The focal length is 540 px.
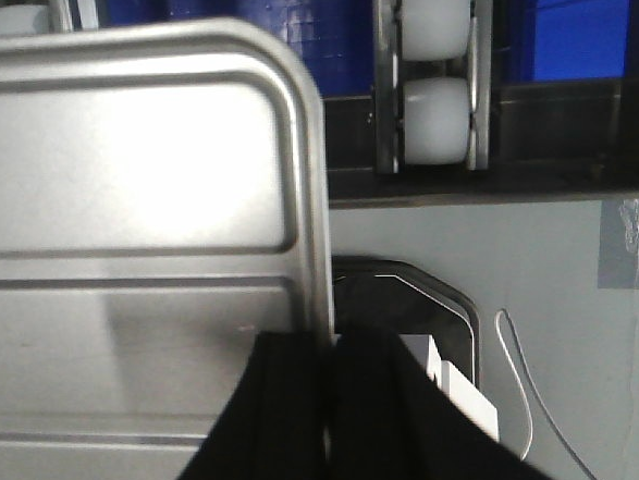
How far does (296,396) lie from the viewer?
3.20 inches

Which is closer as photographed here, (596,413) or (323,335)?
(323,335)

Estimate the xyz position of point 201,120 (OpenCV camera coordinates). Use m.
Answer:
(-0.025, -0.025, 0.113)

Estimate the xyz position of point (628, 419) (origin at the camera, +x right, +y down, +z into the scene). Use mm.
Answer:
(534, 311, 944)

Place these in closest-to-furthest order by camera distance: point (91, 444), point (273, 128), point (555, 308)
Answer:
point (273, 128)
point (91, 444)
point (555, 308)

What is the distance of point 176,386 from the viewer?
0.437 ft

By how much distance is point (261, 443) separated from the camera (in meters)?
0.07

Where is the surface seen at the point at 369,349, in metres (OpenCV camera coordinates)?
(0.009, 0.020, 0.098)

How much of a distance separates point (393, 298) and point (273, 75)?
0.77 meters

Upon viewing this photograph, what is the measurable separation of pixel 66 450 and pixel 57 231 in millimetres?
61

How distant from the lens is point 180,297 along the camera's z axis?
0.12 m

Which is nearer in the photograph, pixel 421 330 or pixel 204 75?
pixel 204 75

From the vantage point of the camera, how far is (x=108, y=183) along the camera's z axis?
11.9 cm

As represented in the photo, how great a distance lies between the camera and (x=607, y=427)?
0.91m

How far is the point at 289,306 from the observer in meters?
0.11

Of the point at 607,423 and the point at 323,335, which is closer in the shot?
the point at 323,335

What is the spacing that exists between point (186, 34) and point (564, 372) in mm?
955

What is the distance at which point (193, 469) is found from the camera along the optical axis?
2.54 inches

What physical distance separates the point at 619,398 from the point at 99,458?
3.256ft

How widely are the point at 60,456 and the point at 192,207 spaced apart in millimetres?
82

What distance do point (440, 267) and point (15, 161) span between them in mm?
859

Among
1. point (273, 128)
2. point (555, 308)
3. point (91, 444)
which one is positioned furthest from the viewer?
point (555, 308)

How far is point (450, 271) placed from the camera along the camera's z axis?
91.1cm
